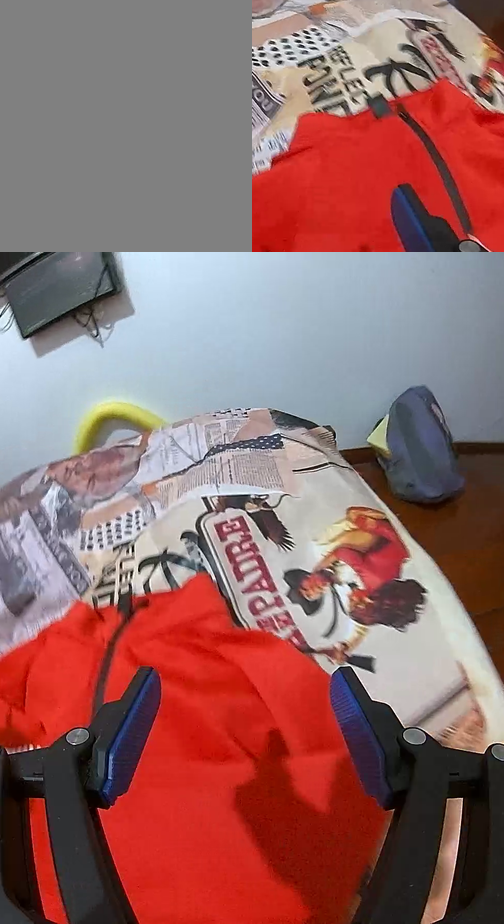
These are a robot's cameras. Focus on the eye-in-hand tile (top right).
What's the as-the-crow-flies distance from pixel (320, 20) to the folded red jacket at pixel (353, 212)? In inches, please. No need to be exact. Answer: 12 inches
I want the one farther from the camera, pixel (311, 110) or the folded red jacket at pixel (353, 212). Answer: Pixel (311, 110)
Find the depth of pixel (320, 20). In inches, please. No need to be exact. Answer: 17 inches
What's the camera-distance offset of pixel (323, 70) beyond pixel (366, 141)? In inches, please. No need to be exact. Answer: 4 inches
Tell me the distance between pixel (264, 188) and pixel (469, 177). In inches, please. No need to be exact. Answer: 8 inches
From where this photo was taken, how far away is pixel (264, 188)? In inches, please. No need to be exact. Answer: 9 inches
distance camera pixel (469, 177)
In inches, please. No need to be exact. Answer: 11 inches
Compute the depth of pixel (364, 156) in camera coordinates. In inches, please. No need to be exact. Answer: 10 inches
